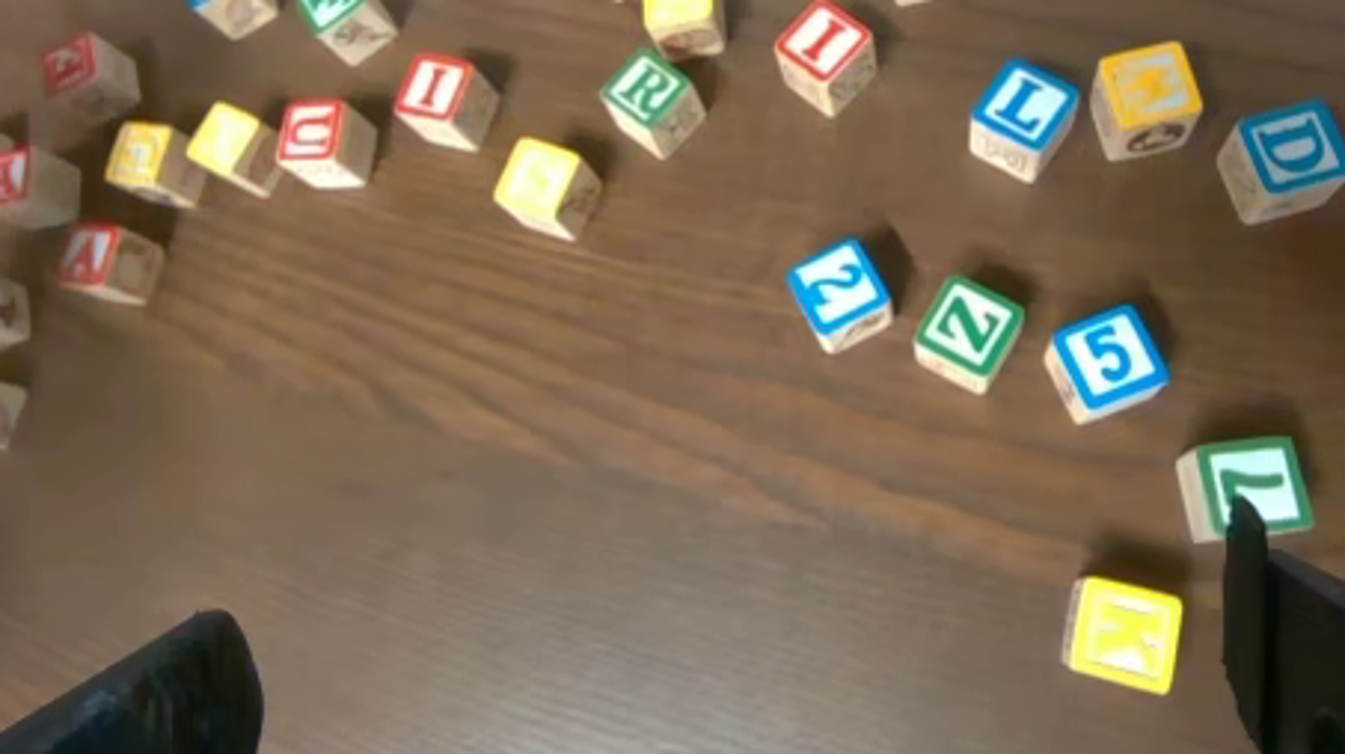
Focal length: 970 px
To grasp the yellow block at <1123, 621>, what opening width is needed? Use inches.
Somewhere near 1.2 inches.
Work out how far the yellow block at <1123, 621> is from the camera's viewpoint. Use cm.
Roughly 30.9 centimetres from the viewpoint.
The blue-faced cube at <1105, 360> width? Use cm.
About 3.5 centimetres.
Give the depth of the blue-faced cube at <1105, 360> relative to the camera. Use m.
Roughly 0.332 metres from the viewpoint.
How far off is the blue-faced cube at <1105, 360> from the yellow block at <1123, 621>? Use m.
About 0.086 metres, straight-line.
